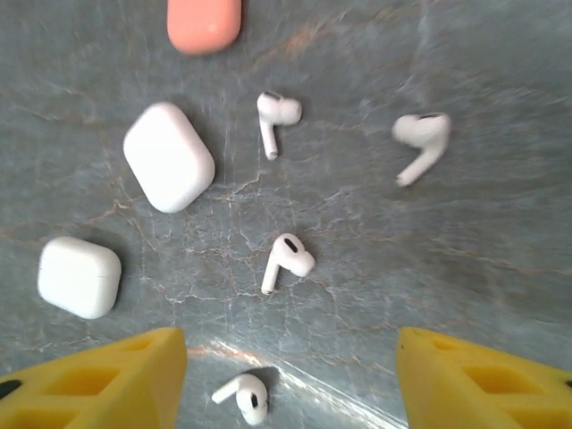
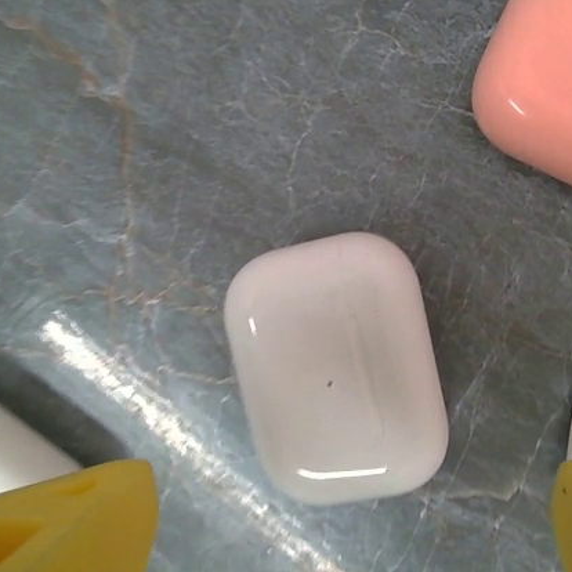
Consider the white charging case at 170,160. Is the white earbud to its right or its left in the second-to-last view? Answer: right
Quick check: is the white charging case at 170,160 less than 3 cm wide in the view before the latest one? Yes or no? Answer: no
